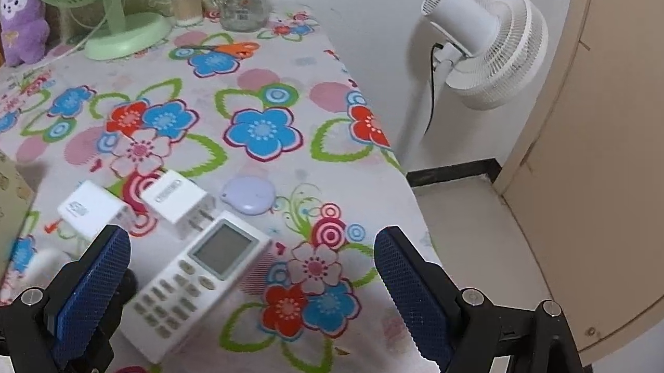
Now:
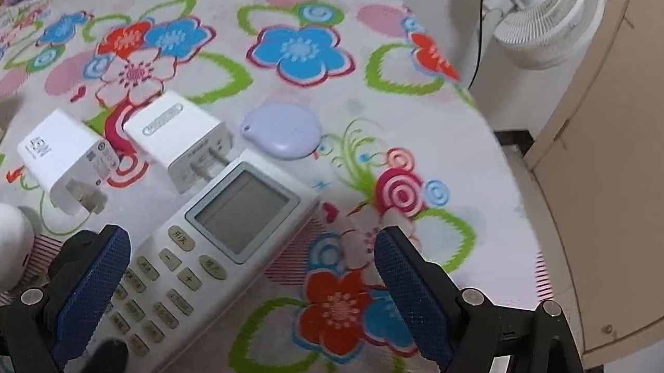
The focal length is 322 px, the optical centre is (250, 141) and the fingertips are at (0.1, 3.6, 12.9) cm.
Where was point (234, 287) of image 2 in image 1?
[220, 295]
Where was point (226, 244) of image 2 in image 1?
[213, 269]
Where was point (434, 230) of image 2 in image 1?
[352, 258]
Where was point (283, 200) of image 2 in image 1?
[248, 241]
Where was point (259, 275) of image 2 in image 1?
[235, 288]
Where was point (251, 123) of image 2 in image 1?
[227, 192]
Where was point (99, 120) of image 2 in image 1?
[116, 187]
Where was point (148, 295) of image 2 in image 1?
[168, 302]
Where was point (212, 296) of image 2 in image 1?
[207, 300]
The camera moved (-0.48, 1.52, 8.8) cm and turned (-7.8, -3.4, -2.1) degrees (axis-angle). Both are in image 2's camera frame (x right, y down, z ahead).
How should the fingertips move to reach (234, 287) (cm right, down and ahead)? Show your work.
Same point in image 1: (220, 295)
Lens distortion: too large to triangulate
Depth by eye ~ 11.4 cm
Right of the camera ~ -0.6 cm
Down from the camera ~ 5.6 cm
Offset = (right, down, depth) - fingertips = (-0.6, 5.6, 11.4) - (0.1, 3.6, 12.9) = (-0.7, 2.0, -1.5) cm
Would closing now pinch that exact spot? maybe
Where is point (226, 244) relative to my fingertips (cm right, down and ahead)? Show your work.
Same point in image 1: (213, 269)
Lens distortion: too large to triangulate
Depth by eye ~ 12.6 cm
Right of the camera ~ -1.0 cm
Down from the camera ~ 4.2 cm
Offset = (right, down, depth) - fingertips = (-1.0, 4.2, 12.6) - (0.1, 3.6, 12.9) = (-1.1, 0.6, -0.3) cm
Would closing now pinch that exact spot? yes
